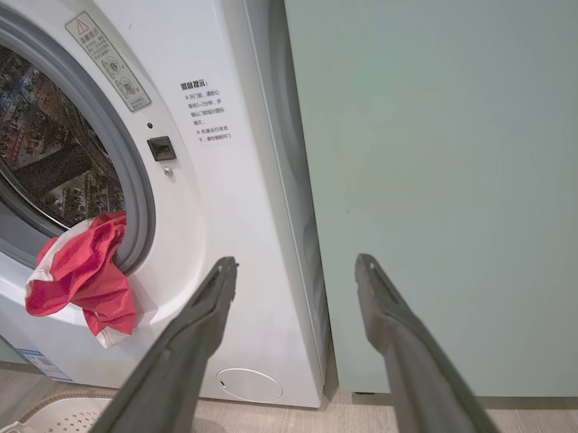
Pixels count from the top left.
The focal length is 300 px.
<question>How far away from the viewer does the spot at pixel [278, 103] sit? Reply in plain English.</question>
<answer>The spot at pixel [278, 103] appears at a camera distance of 24.4 cm.</answer>
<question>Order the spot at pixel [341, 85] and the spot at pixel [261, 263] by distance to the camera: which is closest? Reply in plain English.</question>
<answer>In this photo, of the spot at pixel [341, 85] and the spot at pixel [261, 263], the one closer to the camera is the spot at pixel [341, 85].</answer>
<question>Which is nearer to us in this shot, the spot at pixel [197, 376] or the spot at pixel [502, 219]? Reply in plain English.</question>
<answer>From the camera's viewpoint, the closer of the spot at pixel [197, 376] and the spot at pixel [502, 219] is the spot at pixel [197, 376].</answer>
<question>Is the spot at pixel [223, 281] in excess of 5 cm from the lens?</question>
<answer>yes</answer>
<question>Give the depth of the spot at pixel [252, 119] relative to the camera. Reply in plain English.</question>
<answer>The depth of the spot at pixel [252, 119] is 23.9 cm.</answer>
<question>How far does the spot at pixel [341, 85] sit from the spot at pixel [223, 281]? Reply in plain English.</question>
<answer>A straight line from the spot at pixel [223, 281] to the spot at pixel [341, 85] would be 18.2 cm long.</answer>
